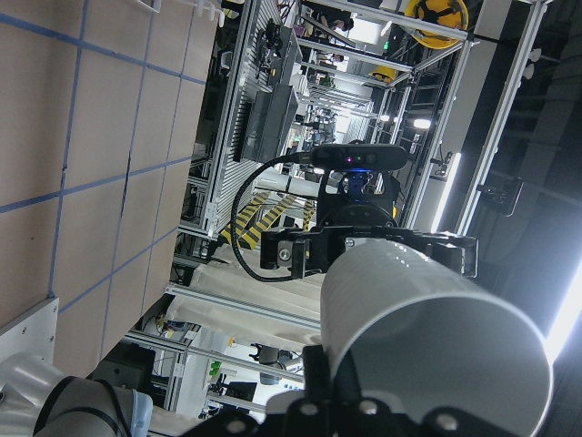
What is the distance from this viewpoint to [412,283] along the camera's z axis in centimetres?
13.9

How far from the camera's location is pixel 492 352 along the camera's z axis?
0.538ft

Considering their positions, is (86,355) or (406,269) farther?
(86,355)

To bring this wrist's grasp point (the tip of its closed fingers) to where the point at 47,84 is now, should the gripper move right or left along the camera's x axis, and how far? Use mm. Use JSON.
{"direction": "left", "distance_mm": 359}

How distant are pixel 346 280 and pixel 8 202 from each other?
57.9 centimetres

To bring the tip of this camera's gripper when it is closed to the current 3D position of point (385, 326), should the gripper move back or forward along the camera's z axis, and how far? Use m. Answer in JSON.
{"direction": "forward", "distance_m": 0.051}

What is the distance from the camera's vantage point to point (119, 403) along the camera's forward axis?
0.620m

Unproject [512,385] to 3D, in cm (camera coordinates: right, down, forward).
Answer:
(8.0, 6.0, 15.4)

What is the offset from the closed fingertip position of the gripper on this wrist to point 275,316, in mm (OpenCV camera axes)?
(-92, 355, 1651)

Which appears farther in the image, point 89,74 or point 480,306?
point 89,74

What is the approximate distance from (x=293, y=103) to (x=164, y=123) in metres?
1.165

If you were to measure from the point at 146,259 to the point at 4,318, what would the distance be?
574 millimetres

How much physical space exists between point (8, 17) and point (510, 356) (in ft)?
1.990

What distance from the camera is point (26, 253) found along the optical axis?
25.48 inches

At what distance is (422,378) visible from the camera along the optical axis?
188mm

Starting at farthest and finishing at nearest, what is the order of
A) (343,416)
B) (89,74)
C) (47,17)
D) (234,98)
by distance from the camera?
(234,98), (89,74), (47,17), (343,416)

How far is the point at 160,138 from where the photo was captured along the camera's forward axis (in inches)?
42.27

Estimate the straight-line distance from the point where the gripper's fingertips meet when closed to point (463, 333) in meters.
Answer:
0.063

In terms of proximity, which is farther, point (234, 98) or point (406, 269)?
point (234, 98)

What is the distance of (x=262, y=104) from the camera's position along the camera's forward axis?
2.059 metres

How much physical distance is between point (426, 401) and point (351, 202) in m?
0.198

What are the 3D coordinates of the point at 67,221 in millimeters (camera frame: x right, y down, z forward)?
(-396, 2, 738)

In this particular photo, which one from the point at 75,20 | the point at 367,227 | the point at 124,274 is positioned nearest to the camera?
the point at 367,227

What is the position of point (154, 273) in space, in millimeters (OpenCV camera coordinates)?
(-432, 165, 1307)

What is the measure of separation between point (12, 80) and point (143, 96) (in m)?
0.396

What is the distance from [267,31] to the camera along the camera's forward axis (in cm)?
209.4

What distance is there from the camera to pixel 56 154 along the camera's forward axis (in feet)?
2.160
